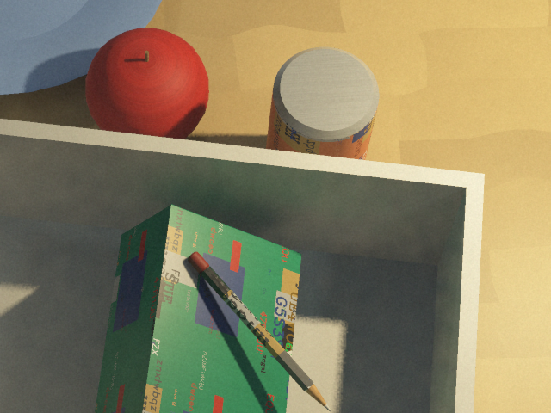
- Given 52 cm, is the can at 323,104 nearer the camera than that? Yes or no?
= No.
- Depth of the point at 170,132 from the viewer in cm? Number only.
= 109.9
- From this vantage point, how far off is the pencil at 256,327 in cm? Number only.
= 99.4
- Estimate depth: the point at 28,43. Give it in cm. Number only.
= 116.9
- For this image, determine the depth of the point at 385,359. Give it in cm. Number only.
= 108.6
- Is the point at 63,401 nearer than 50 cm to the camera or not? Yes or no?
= No.
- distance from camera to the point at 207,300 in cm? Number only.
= 100.5
